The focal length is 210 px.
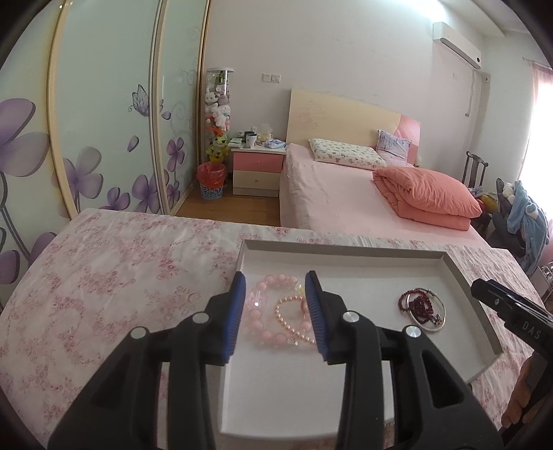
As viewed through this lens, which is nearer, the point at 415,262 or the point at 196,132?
the point at 415,262

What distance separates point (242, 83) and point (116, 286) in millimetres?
2069

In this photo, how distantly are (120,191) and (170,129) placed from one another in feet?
2.188

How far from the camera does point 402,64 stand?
4.805 ft

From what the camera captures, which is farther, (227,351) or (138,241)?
(138,241)

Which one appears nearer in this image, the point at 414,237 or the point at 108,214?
the point at 108,214

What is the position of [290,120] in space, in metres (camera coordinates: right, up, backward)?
(0.136, 0.992, -1.830)

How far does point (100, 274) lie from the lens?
0.675 ft

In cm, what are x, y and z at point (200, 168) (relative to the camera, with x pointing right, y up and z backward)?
(-67.1, 51.1, -177.2)

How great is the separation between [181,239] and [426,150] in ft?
9.174

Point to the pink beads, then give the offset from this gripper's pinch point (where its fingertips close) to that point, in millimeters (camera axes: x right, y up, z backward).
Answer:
(268, 317), offset (-7, -55, -65)

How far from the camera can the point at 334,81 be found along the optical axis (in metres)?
1.668

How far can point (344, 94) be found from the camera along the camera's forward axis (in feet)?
5.712

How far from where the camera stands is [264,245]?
25.5 cm

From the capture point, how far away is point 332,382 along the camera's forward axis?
0.483 feet

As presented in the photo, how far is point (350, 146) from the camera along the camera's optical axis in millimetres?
1807

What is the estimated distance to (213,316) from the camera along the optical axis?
0.260 ft

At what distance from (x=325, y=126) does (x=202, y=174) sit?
123.9 centimetres
